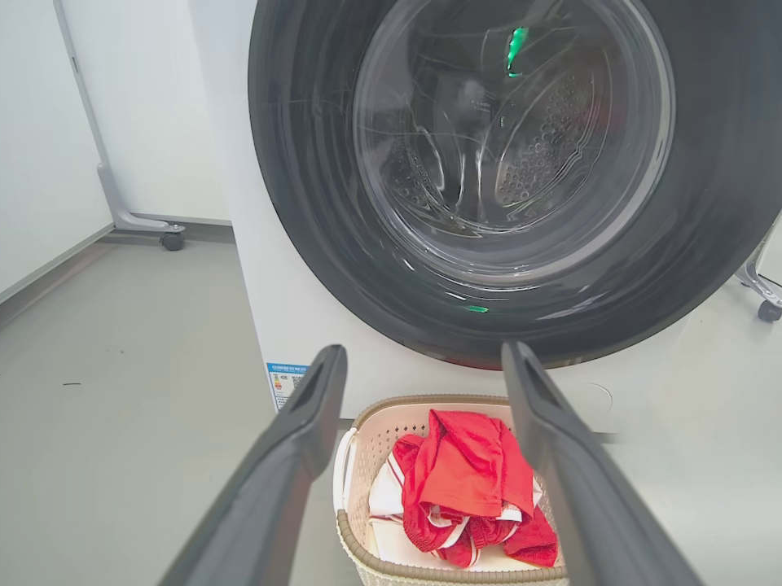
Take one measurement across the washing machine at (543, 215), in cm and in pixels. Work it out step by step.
Actual size ≈ 49.8 cm
Edges: (232, 215), (777, 215)
Size in pixels = 777 - 232 = 545 px
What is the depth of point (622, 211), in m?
0.397
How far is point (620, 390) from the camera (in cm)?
54.6
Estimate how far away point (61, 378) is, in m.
0.630
